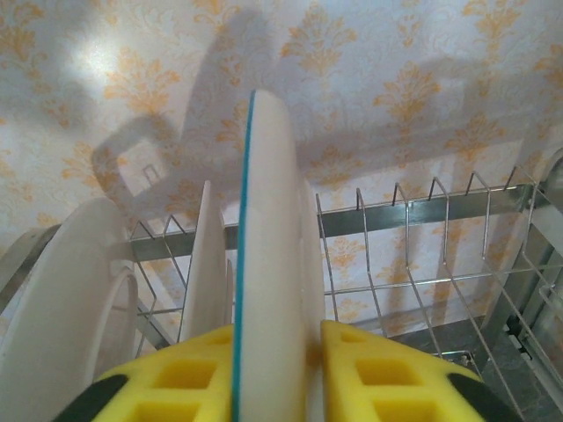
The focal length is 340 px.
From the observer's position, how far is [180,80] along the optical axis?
26.8 centimetres

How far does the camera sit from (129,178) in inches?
12.48

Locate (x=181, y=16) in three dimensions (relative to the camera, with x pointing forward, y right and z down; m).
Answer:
(0.241, -0.073, -0.135)

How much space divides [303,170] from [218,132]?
90mm

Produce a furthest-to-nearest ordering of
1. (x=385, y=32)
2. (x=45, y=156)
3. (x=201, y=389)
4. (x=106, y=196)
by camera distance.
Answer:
(x=106, y=196) → (x=45, y=156) → (x=385, y=32) → (x=201, y=389)

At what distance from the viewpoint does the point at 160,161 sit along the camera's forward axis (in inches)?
12.23

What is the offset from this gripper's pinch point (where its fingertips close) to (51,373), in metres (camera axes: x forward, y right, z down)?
(0.030, -0.085, 0.025)

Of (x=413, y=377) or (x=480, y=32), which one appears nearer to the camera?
(x=413, y=377)

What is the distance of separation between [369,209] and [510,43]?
182mm

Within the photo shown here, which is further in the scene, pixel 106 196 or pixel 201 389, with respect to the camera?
pixel 106 196

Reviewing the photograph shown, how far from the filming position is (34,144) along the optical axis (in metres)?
0.285

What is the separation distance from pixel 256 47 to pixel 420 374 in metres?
0.253

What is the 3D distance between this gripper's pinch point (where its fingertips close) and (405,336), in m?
0.520

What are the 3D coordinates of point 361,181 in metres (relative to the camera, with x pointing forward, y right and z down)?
(0.356, 0.079, -0.027)

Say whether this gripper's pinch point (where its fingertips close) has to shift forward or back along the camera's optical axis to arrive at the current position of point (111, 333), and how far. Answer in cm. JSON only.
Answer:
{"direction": "forward", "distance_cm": 7.3}

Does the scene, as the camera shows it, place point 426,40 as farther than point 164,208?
No

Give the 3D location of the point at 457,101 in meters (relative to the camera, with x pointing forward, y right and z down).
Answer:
(0.310, 0.157, -0.097)

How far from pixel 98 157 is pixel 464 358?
505mm

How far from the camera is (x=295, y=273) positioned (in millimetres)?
70

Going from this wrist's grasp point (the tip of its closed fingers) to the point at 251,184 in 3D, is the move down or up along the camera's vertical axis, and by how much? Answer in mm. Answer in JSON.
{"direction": "up", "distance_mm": 40}

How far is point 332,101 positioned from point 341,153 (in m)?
0.054

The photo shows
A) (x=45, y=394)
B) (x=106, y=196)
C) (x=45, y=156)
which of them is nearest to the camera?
(x=45, y=394)

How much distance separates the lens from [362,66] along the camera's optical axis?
280mm

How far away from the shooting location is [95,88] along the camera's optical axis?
0.864ft

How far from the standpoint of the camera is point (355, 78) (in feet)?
0.937

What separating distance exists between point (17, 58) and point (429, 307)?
561 millimetres

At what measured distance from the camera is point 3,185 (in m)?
0.305
